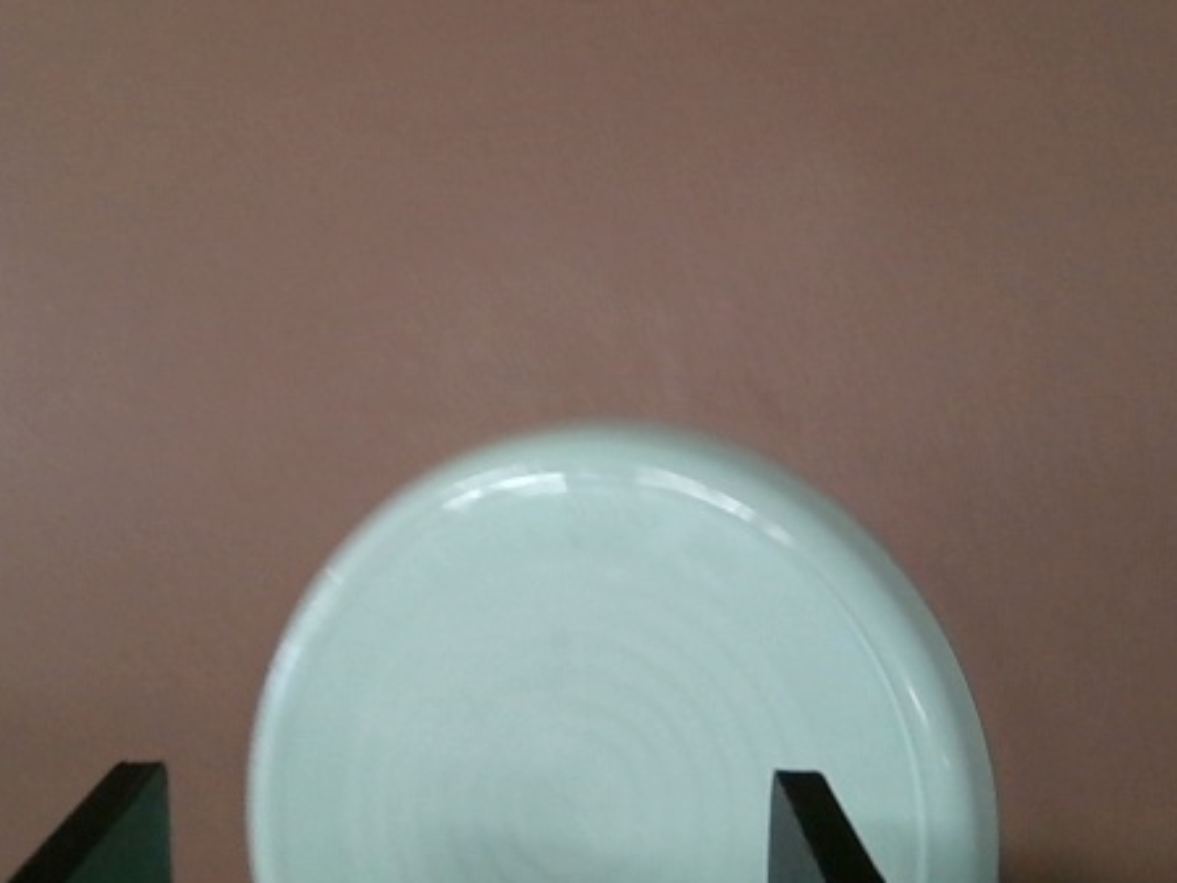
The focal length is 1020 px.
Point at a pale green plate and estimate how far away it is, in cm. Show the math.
Position in the image: (622, 734)
Edge pixels: (255, 723), (979, 723)
Size in the image = 979 - 255 = 724 px
Physical size ~ 16.9 cm
Distance from the camera = focal length * physical size / size in the image = 1020 * 16.9 / 724 = 23.8 cm
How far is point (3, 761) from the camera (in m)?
0.29
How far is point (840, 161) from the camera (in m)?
0.26
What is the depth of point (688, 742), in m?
0.23
